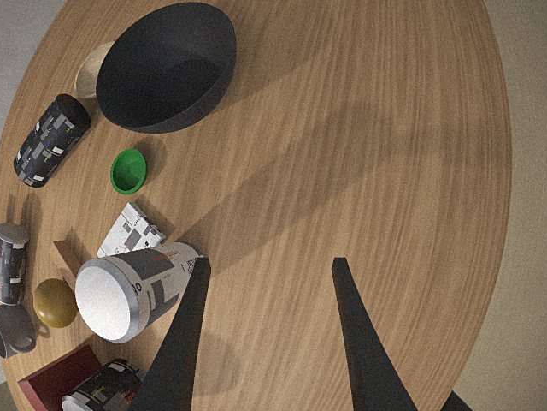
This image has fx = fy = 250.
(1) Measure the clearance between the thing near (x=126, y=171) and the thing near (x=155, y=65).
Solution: 28 millimeters
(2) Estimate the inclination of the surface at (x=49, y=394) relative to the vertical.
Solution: 0°
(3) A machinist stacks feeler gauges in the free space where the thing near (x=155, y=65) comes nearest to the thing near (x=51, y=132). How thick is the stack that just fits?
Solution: 67 millimeters
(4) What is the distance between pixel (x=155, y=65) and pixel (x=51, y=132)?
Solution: 151 millimeters
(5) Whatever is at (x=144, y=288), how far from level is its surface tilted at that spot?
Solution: 90°
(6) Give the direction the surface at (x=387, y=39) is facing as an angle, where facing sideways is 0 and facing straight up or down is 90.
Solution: 90°
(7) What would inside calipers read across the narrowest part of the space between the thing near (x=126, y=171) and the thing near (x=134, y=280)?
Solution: 67 millimeters
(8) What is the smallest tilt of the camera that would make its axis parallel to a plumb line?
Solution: 4°
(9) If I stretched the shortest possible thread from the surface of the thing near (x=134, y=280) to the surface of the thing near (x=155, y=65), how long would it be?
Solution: 96 millimeters
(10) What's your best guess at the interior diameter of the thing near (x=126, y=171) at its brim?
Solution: 43 millimeters
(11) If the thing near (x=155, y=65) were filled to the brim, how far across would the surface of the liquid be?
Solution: 143 millimeters
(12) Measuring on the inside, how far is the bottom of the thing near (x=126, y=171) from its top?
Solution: 14 millimeters
